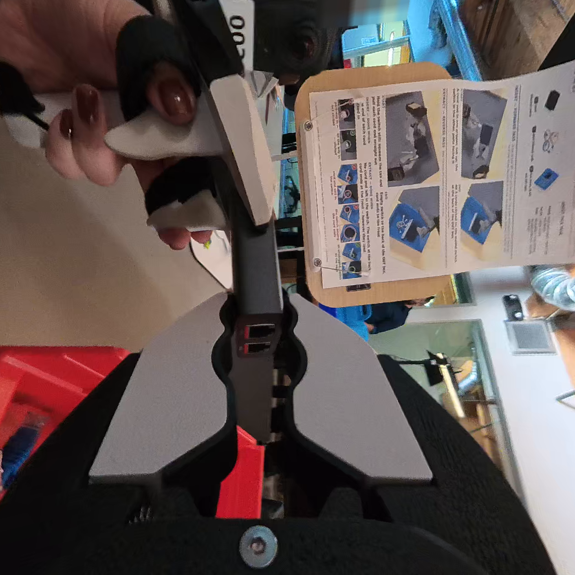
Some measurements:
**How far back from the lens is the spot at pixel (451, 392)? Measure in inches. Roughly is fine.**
It's about 61 in away.

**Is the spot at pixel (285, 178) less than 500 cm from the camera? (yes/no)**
Yes.

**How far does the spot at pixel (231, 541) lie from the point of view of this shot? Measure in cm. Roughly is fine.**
Looks like 5 cm.

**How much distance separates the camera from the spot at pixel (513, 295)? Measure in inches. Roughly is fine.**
Roughly 153 in.

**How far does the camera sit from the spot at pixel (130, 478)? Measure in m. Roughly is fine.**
Close to 0.06 m.

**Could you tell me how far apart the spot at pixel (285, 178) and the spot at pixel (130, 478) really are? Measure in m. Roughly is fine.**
About 3.98 m.

